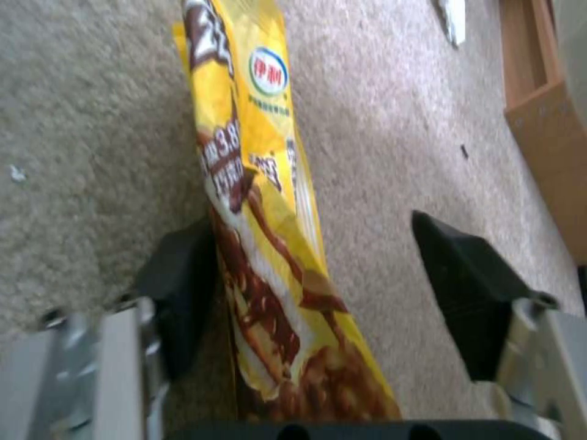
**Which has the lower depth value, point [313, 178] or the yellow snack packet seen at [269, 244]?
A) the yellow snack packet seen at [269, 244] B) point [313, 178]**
A)

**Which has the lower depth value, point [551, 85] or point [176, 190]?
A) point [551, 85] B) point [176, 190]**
B)

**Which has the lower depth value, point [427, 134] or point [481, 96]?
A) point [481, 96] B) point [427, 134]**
B)

